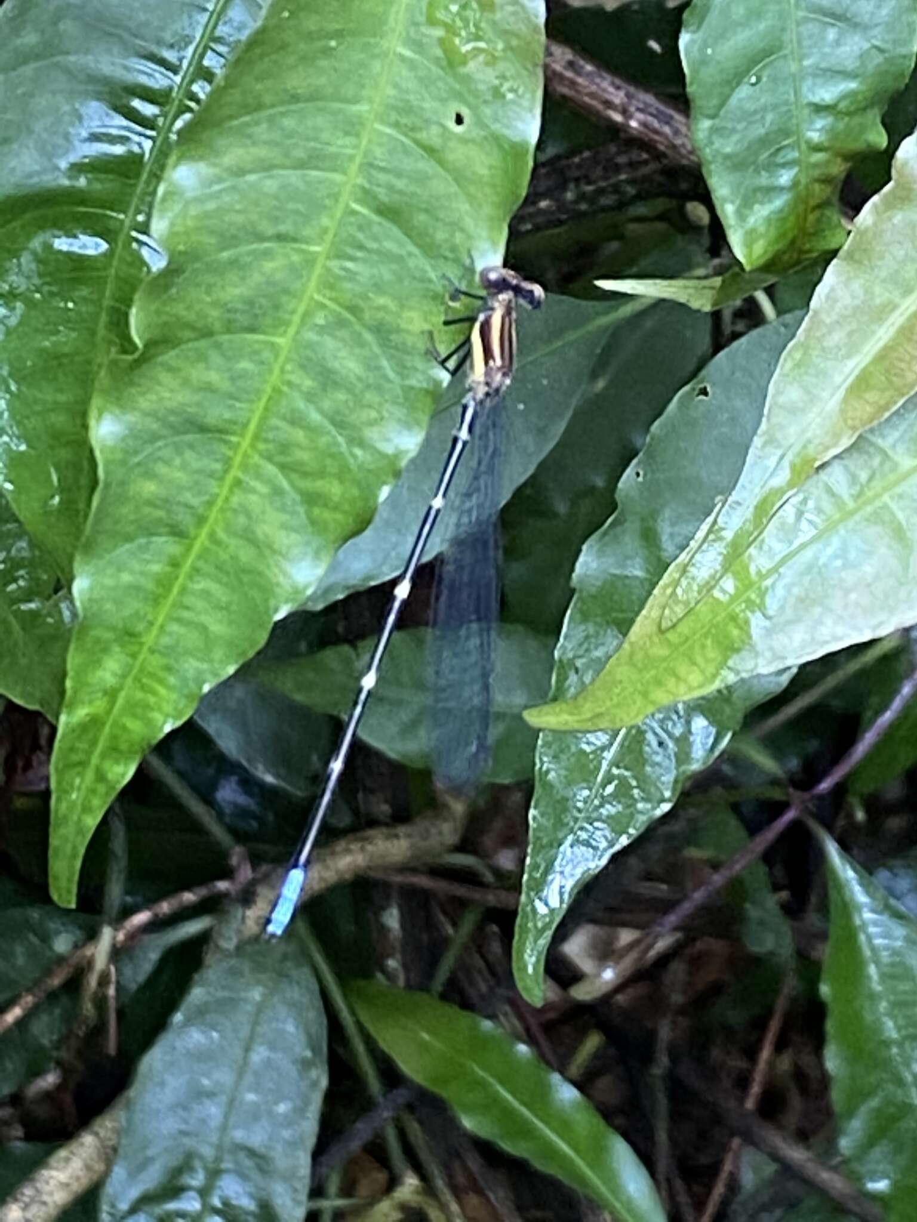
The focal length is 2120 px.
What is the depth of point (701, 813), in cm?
21.2
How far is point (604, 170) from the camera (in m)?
0.200
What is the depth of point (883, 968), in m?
0.189
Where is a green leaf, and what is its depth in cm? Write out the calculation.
Position in the image: (597, 621)
Endpoints: (533, 1002), (753, 333)
Apparent span = sqrt((753 - 533)^2 + (1002 - 333)^2) = 704 px
Physical span: about 5.6 cm
Depth = focal length * physical span / apparent span = 2120 * 5.6 / 704 = 16.9 cm
